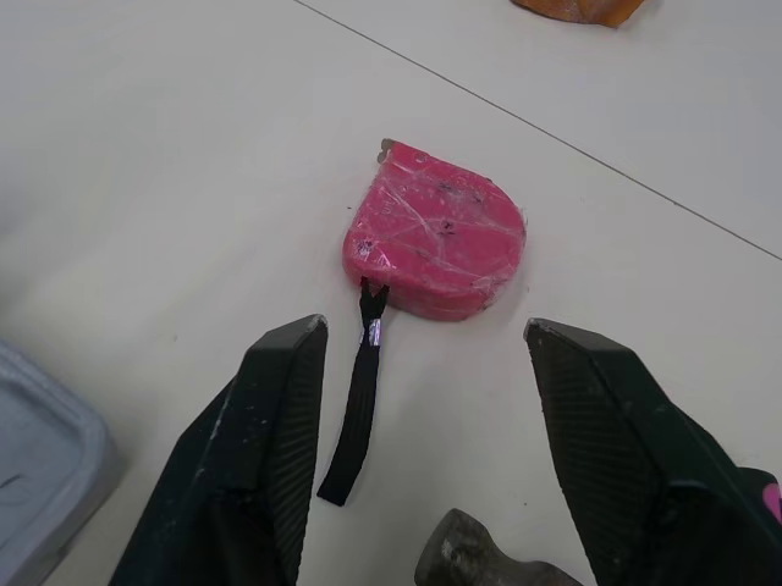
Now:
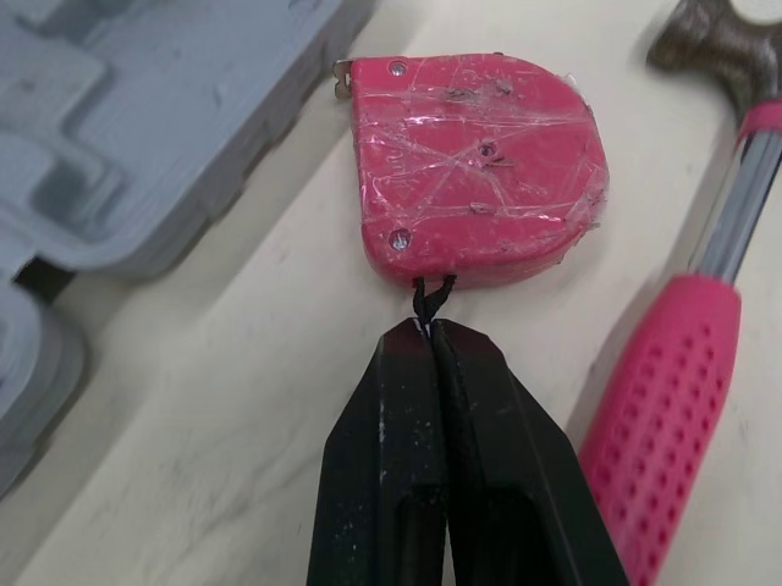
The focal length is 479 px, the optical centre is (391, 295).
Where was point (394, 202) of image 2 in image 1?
moved
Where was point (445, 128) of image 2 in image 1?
moved
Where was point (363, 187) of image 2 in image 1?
moved
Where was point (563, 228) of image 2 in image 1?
moved
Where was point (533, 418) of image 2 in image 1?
on the gripper
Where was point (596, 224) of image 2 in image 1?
moved
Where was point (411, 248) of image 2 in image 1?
moved
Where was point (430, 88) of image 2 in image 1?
moved
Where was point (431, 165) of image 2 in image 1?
moved
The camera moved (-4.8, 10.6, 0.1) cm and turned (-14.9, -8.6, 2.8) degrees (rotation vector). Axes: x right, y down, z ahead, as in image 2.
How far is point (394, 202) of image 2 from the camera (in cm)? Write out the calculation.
In image 1: it moved, so can't triangulate
Depth ≈ 10.0 cm
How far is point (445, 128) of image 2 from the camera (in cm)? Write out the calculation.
In image 1: it moved, so can't triangulate
Depth ≈ 10.7 cm
